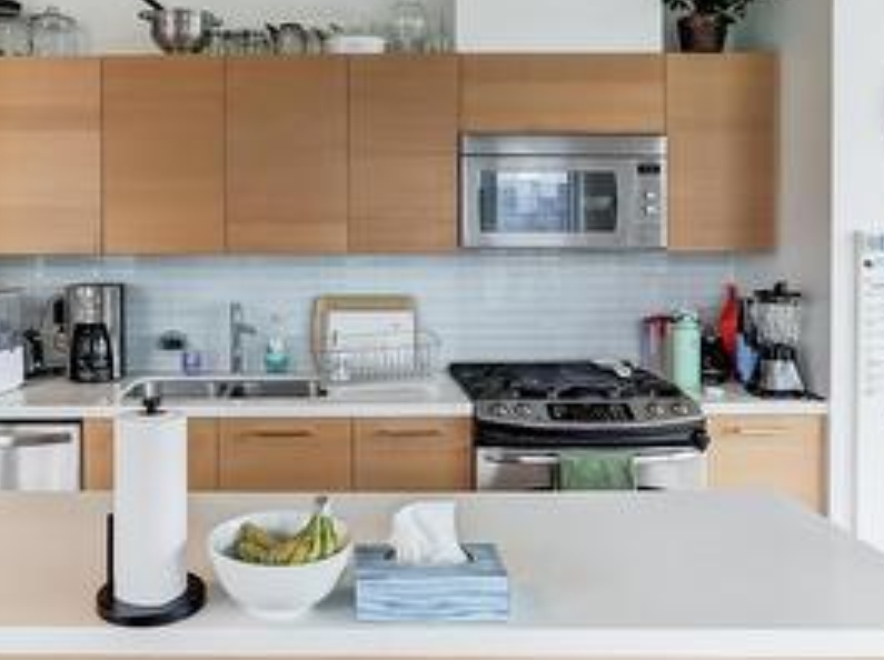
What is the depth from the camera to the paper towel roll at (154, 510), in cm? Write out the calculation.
Edges: (149, 413), (149, 607)
Real span across the view: about 27.7 cm
Span in the image = 607 - 413 = 194 px
Focal length: about 910 px
Depth = focal length * real span / span in the image = 910 * 27.7 / 194 = 129.9 cm
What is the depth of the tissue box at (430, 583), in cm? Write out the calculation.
Edges: (352, 582), (510, 582)
Real span across the view: about 22.5 cm
Span in the image = 510 - 352 = 158 px
Depth = focal length * real span / span in the image = 910 * 22.5 / 158 = 129.6 cm
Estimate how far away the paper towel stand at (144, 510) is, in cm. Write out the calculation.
Edges: (151, 396), (150, 626)
Real span across the view: about 33.0 cm
Span in the image = sqrt((151 - 150)^2 + (626 - 396)^2) = 230 px
Depth = focal length * real span / span in the image = 910 * 33.0 / 230 = 130.6 cm
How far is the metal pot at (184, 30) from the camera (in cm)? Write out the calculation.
Edges: (142, 22), (219, 22)
Real span across the view: about 28.5 cm
Span in the image = 219 - 142 = 77 px
Depth = focal length * real span / span in the image = 910 * 28.5 / 77 = 336.8 cm
